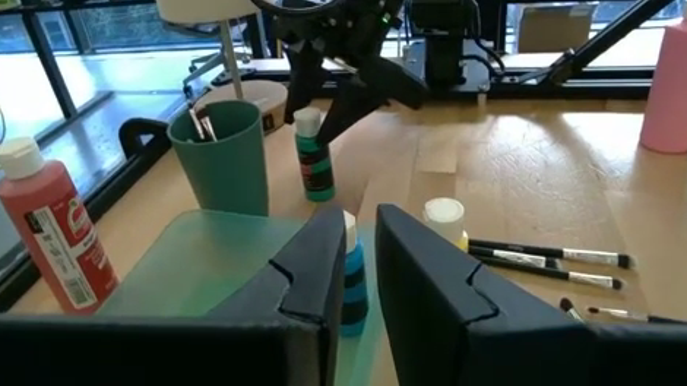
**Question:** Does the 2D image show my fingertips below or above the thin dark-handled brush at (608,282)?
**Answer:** above

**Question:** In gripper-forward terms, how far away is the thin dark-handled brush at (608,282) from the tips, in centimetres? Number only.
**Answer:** 21.1

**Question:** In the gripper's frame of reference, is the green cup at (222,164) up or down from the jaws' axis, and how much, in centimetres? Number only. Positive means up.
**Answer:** -10.2

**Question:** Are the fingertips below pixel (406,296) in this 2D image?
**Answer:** no

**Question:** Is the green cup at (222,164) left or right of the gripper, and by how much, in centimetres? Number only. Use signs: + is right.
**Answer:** -8.9

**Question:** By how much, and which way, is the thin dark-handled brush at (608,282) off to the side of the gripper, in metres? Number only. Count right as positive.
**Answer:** 0.220

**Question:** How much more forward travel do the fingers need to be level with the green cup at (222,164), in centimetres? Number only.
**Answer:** 28.0

